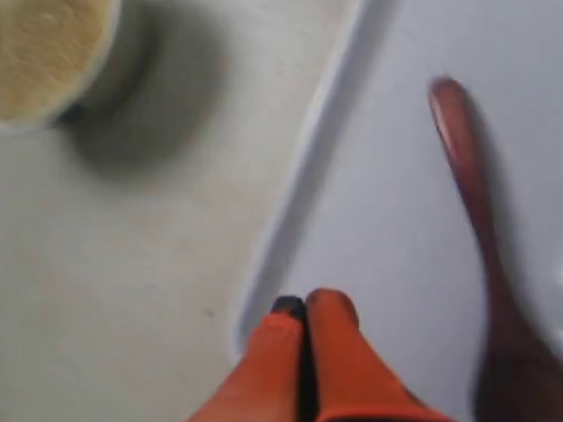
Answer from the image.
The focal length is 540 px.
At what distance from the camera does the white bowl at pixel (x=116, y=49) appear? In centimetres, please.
Around 27.3 centimetres
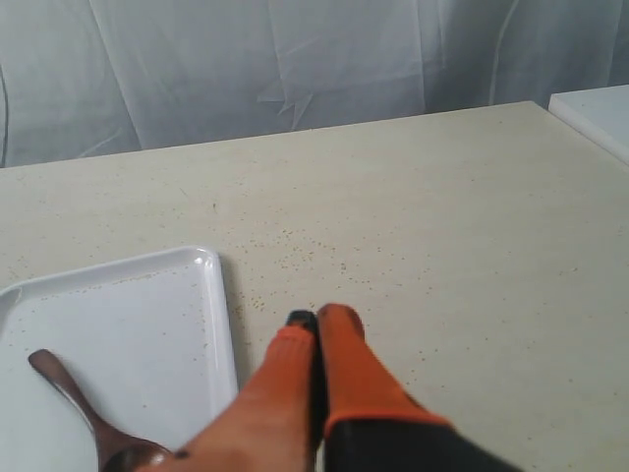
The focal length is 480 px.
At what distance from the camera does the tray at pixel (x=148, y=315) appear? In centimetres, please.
Around 39.5 centimetres
